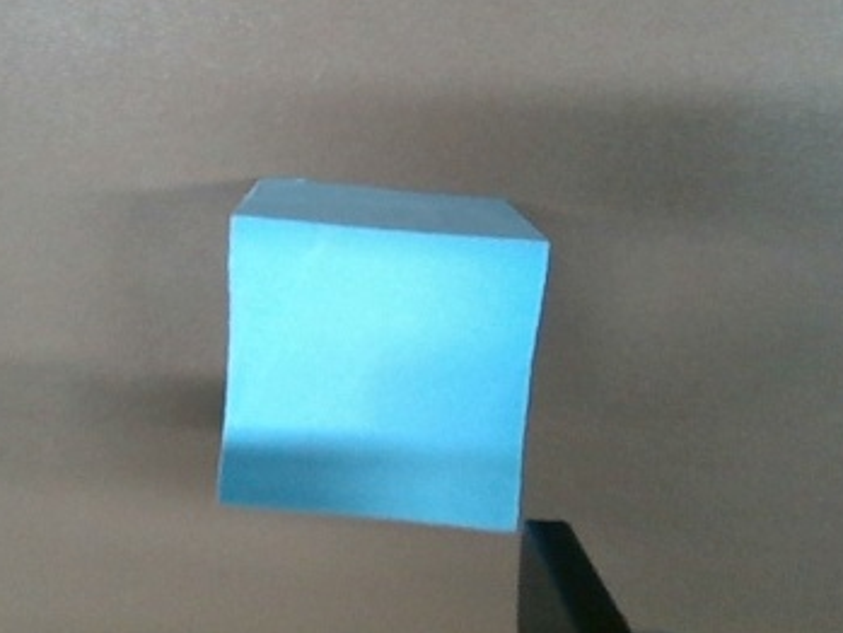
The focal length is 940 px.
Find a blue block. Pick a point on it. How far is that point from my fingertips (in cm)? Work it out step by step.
Where the fingertips would meet: at (245, 574), depth ≈ 16.4 cm
Blue block: at (385, 305), depth ≈ 17.4 cm
Forward = object depth − fingertip depth = 17.4 − 16.4 = 1.0 cm
Right of the fingertips ≈ 2.5 cm
Down from the fingertips ≈ -4.6 cm
Total distance = √(forward² + right² + down²) = √(1.0² + 2.5² + (-4.6)²) = 5.3 cm
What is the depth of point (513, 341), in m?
0.174
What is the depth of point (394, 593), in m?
0.248
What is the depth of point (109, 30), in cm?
23.0
